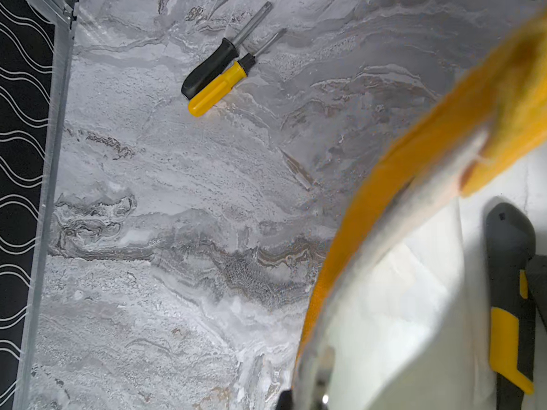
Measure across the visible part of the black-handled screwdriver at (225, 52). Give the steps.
Real size: about 14.6 cm
Endpoints: (184, 95), (272, 4)
Size in the image = sqrt((272 - 184)^2 + (95 - 4)^2) = 127 px
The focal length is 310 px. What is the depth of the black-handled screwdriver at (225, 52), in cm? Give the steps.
Depth = focal length * real size / size in the image = 310 * 14.6 / 127 = 35.6 cm
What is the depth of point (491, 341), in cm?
24.9
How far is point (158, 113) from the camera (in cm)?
37.2
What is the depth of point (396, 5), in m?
0.340
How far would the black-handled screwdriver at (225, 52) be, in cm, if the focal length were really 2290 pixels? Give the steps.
Depth = focal length * real size / size in the image = 2290 * 14.6 / 127 = 263.3 cm
